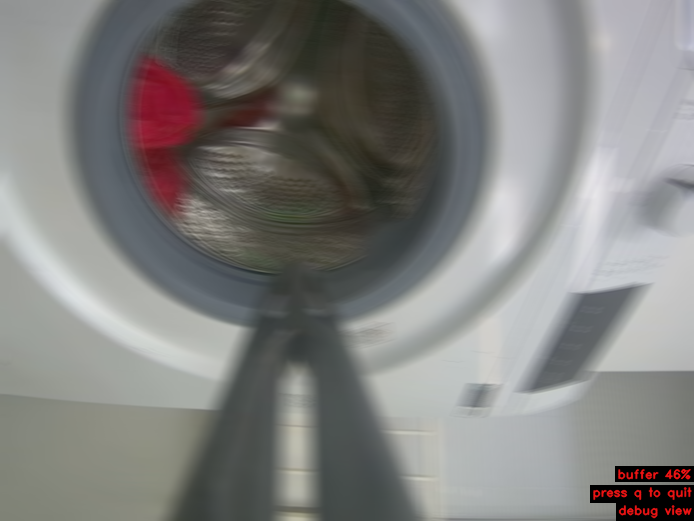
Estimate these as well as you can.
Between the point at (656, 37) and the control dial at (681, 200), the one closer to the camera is the point at (656, 37).
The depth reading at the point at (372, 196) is 28.5 inches.
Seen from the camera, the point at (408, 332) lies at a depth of 16.2 inches.
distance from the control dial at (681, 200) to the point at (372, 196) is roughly 18.8 inches
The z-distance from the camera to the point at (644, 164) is 12.1 inches.
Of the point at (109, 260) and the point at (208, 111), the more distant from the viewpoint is the point at (208, 111).
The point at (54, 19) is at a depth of 8.8 inches.
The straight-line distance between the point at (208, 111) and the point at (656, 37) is 23.8 inches.
